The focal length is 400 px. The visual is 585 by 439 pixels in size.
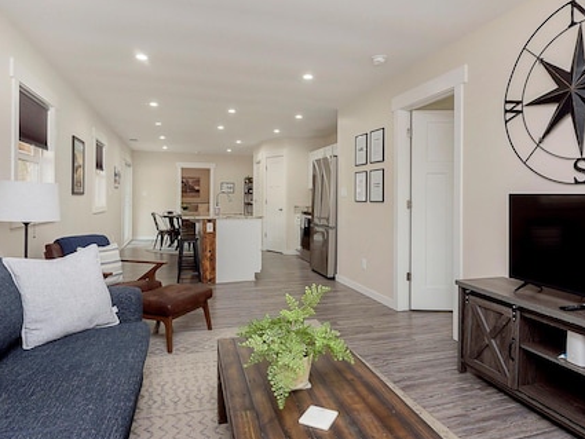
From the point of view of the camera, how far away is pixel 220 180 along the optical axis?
11.6m

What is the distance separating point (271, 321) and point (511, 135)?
2177 mm

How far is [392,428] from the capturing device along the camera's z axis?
53.4 inches

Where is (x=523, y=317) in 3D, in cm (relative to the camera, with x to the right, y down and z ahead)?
(130, 54, 226)

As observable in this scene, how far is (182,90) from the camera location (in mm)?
4611

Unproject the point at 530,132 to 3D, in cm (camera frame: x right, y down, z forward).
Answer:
(159, -58, 259)

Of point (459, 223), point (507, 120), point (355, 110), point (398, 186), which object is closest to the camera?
point (507, 120)

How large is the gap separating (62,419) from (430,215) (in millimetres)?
3727

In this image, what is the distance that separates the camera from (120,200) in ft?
28.7

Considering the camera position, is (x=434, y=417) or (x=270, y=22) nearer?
(x=434, y=417)

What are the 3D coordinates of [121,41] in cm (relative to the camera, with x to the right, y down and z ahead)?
(-141, -148, 320)

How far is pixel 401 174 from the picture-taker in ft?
13.8

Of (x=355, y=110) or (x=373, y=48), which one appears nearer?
(x=373, y=48)

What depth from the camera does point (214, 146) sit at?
32.4ft

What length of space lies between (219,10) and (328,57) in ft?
4.06

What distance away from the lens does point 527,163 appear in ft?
8.60

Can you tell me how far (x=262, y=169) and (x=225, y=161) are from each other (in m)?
2.63

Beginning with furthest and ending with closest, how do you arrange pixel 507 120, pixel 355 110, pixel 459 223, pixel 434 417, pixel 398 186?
pixel 355 110
pixel 398 186
pixel 459 223
pixel 507 120
pixel 434 417

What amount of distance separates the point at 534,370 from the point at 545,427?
11.7 inches

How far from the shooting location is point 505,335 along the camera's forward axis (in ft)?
7.78

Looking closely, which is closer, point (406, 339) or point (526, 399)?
point (526, 399)

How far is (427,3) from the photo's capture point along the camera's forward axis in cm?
258

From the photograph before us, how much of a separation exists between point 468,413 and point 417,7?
258cm
